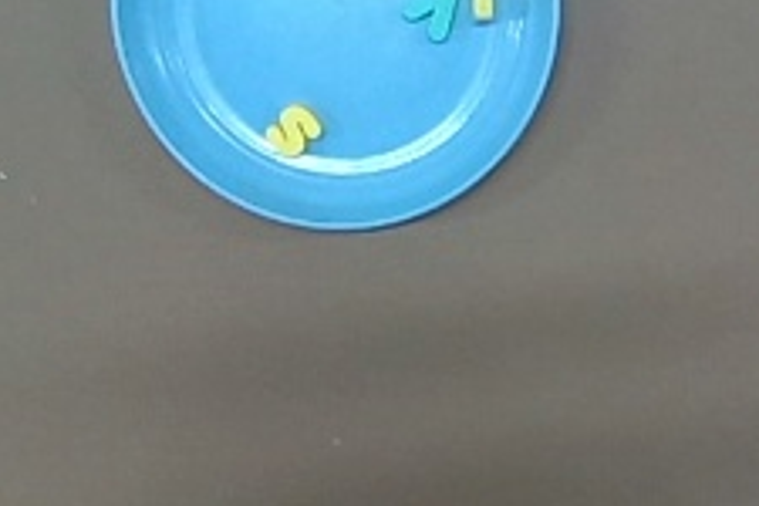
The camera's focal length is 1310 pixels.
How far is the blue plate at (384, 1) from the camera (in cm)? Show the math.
Physical size ≈ 19.7 cm
Edges: (113, 1), (558, 1)
Apparent size = 558 - 113 = 445 px
Depth = focal length · physical size / apparent size = 1310 · 19.7 / 445 = 58.0 cm
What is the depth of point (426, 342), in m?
0.632
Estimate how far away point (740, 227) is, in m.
0.622
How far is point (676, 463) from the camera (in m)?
0.647
